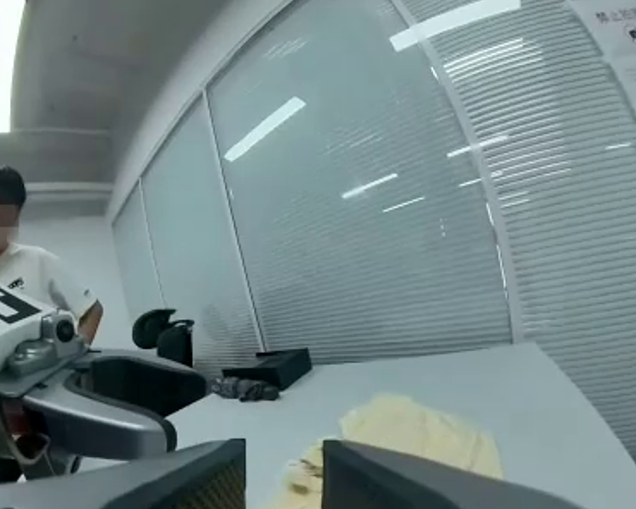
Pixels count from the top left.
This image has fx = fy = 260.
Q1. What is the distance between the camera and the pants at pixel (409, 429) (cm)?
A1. About 33.7 cm.

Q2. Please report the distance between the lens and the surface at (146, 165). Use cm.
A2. About 176.9 cm.

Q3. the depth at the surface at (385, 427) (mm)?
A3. About 359 mm.

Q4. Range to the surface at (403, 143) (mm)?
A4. About 826 mm.

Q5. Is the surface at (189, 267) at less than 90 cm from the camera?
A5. No.

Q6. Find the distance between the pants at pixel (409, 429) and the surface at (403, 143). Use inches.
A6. About 31.6 in.

